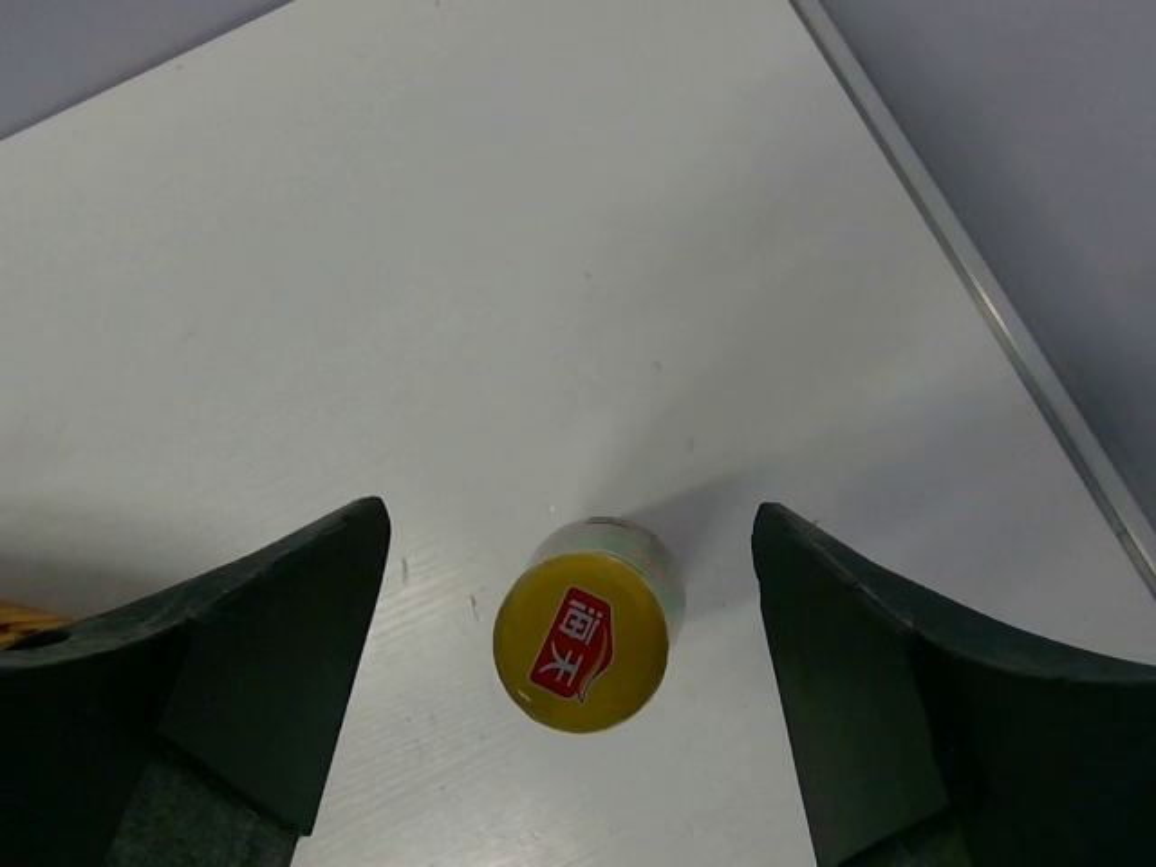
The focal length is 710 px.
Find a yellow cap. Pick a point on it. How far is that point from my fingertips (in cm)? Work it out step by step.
Where the fingertips would meet: at (567, 518), depth ≈ 14.9 cm
Yellow cap: at (580, 627), depth ≈ 12.9 cm
Ahead = object depth - fingertip depth = 12.9 - 14.9 = -2.0 cm
Right of the fingertips ≈ 0.3 cm
Down from the fingertips ≈ 1.7 cm
Distance = √(ahead² + right² + down²) = √((-2.0)² + 0.3² + 1.7²) = 2.6 cm
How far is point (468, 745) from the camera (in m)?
0.309
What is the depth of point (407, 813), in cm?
30.7
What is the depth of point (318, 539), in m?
0.117
